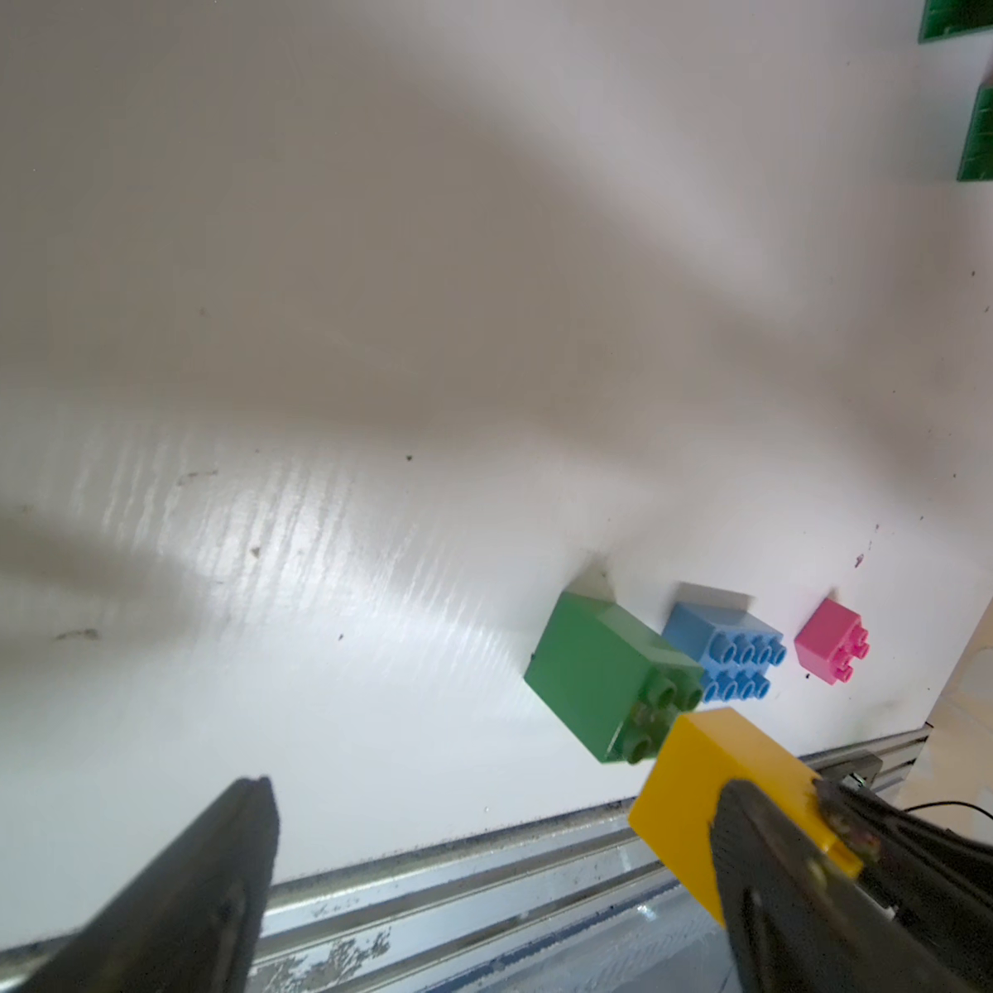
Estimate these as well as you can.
To come in line with the gripper, the yellow brick at <715, 750> has to travel across the image to the left.
Keeping the gripper fixed, to line up with it the small green brick at <616, 680> would have to be pushed in this view to the left.
